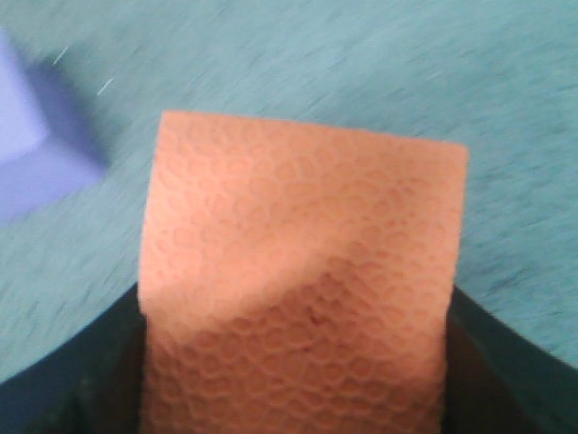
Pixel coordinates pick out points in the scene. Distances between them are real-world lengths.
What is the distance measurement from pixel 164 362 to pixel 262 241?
1.16 inches

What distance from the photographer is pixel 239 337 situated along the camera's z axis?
10.4 cm

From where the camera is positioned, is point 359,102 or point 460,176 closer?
point 460,176

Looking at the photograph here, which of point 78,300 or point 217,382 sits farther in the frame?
point 78,300

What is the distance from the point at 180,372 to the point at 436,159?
6.5 cm

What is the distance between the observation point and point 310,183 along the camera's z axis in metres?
0.107

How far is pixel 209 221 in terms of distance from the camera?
10.7cm

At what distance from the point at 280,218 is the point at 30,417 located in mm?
54

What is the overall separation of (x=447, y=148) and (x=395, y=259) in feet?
0.082

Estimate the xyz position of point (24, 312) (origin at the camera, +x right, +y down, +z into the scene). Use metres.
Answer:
(-0.112, 0.040, 0.229)

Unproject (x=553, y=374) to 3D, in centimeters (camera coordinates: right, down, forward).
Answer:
(3.6, 2.1, 7.3)

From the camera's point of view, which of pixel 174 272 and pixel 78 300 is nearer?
pixel 174 272

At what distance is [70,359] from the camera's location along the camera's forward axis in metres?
0.088

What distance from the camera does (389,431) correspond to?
0.102m

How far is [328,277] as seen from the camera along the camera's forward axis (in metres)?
0.104

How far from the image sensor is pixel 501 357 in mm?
88

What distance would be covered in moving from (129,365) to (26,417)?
1.07 inches

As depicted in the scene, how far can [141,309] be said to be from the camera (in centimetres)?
10.5

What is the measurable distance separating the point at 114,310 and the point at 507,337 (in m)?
0.074

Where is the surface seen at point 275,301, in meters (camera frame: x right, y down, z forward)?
(-0.003, 0.017, 0.105)

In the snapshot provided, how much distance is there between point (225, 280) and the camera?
0.347 ft
